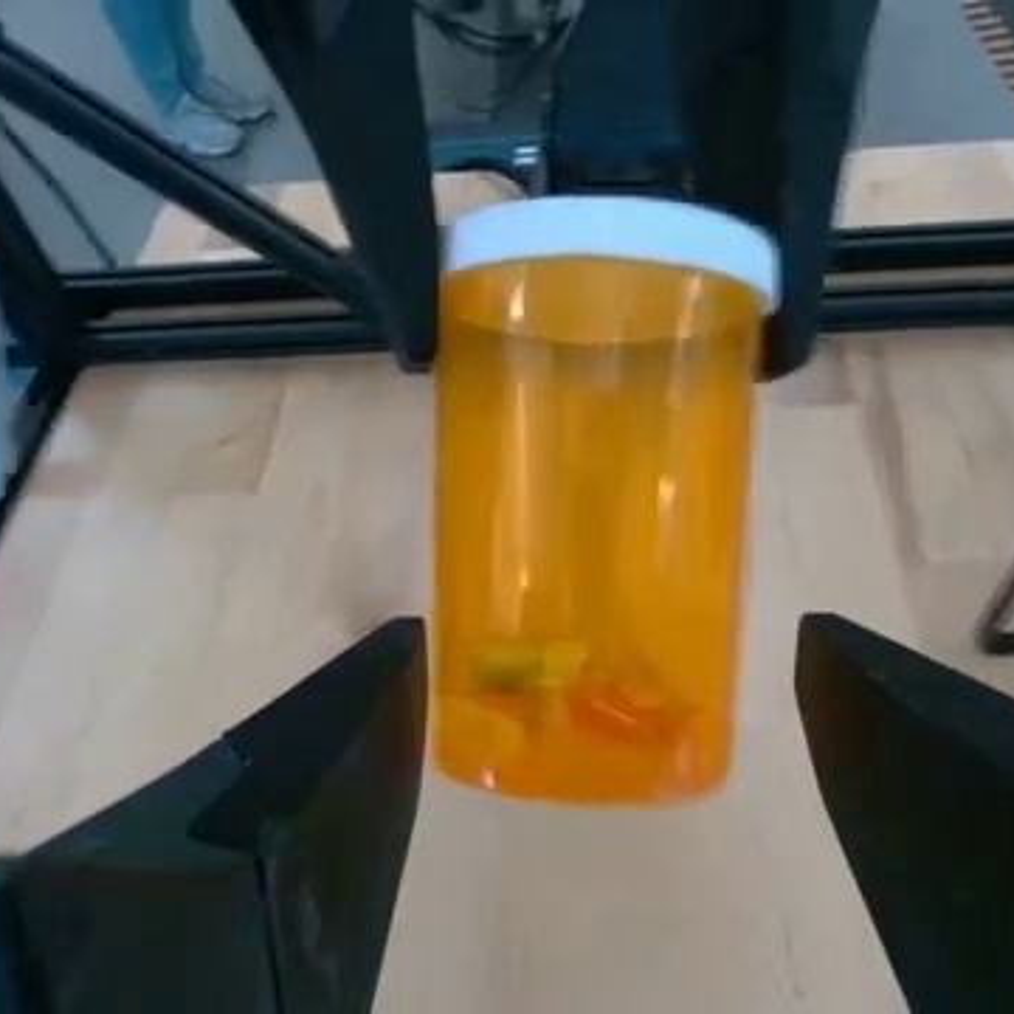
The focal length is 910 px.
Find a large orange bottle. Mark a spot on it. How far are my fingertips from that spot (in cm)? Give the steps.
Where the fingertips would meet: at (634, 655), depth ≈ 10.9 cm
Large orange bottle: at (606, 291), depth ≈ 9.9 cm
Ahead = object depth - fingertip depth = 9.9 - 10.9 = -1.0 cm
Right of the fingertips ≈ -0.4 cm
Down from the fingertips ≈ -4.1 cm
Total distance = √(ahead² + right² + down²) = √((-1.0)² + (-0.4)² + (-4.1)²) = 4.2 cm
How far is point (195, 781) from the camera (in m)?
0.07
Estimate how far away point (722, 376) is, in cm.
10.5
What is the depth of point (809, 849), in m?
0.36
